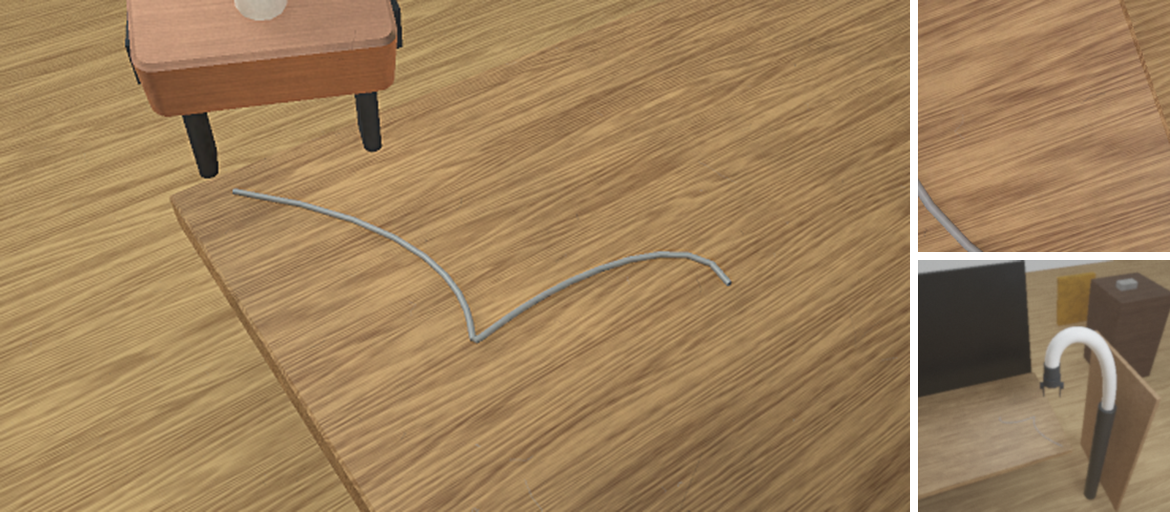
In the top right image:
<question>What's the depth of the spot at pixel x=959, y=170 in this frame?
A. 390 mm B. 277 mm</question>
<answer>B. 277 mm</answer>
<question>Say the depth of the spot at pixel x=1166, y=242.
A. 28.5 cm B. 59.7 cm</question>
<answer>A. 28.5 cm</answer>
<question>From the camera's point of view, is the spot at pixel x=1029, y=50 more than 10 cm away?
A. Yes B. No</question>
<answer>A. Yes</answer>
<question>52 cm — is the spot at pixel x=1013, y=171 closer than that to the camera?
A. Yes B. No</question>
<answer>A. Yes</answer>
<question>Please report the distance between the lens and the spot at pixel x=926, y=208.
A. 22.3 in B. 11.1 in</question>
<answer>B. 11.1 in</answer>
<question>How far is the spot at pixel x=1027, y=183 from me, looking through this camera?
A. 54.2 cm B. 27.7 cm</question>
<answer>B. 27.7 cm</answer>
